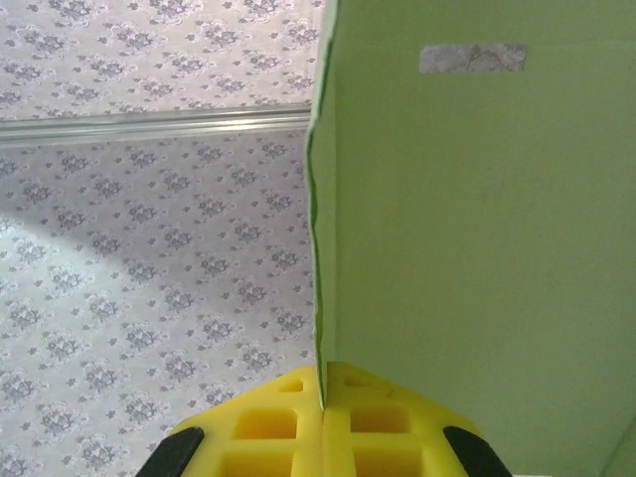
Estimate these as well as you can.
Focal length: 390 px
Prompt: Taking depth into account, what's the distance between pixel x=29, y=273 and pixel x=15, y=328? Answer in m. Just the number.
Response: 0.096

Prompt: I want to know how far pixel x=152, y=428 is from the camera. Answer in m. Just the number.
Response: 0.627

Prompt: How far does pixel x=252, y=27 sit from pixel x=152, y=428? Answer in m. Just the number.
Response: 0.661

Prompt: For this image, determine the depth of pixel x=29, y=273. Answer in m. Just the number.
Response: 0.686

Prompt: What's the depth of pixel x=92, y=306 in this frame? Answer in m. Just the number.
Response: 0.678

